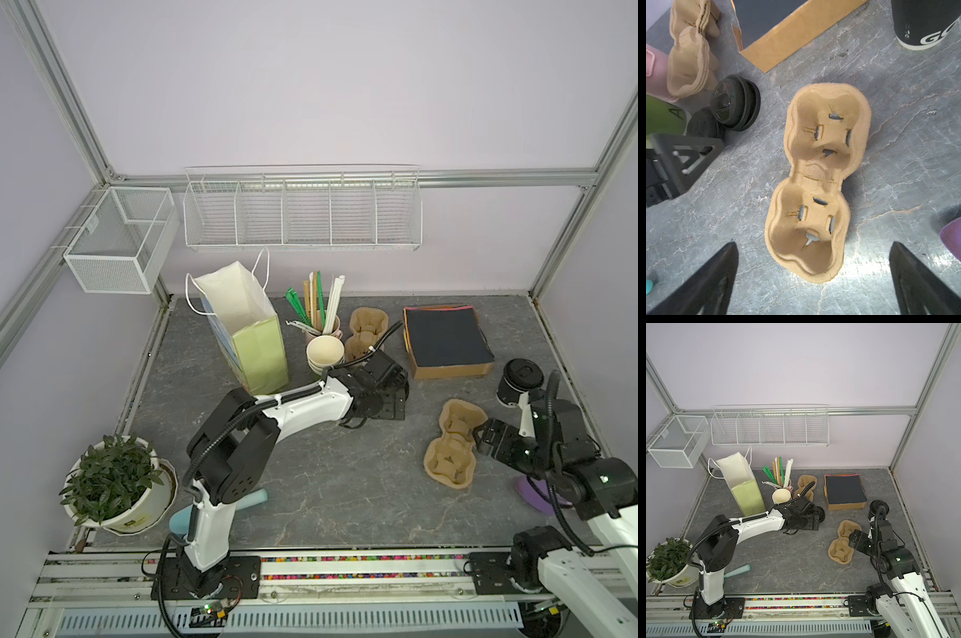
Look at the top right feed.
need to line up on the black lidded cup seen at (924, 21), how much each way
I'd say 4.3 inches right and 4.6 inches up.
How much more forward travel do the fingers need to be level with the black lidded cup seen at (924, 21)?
Close to 5.6 inches.
